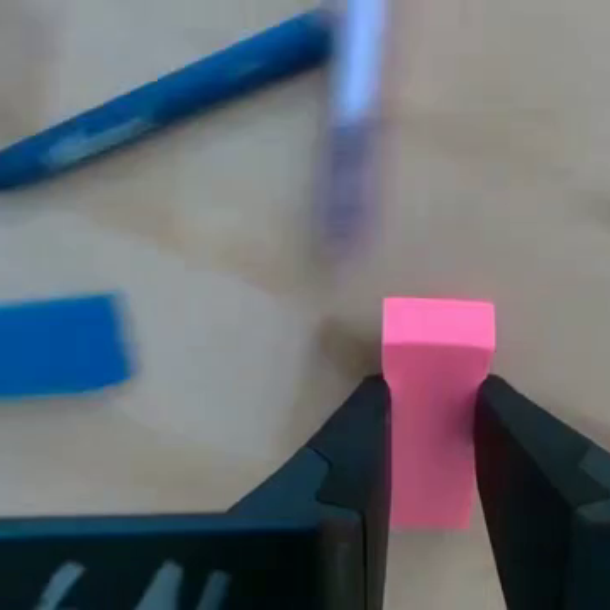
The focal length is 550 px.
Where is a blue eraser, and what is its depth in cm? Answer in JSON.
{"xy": [41, 348], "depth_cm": 12.4}
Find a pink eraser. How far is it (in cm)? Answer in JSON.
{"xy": [436, 329], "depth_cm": 9.5}
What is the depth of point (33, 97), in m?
0.111
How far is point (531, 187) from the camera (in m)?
0.101
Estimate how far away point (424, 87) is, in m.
0.099
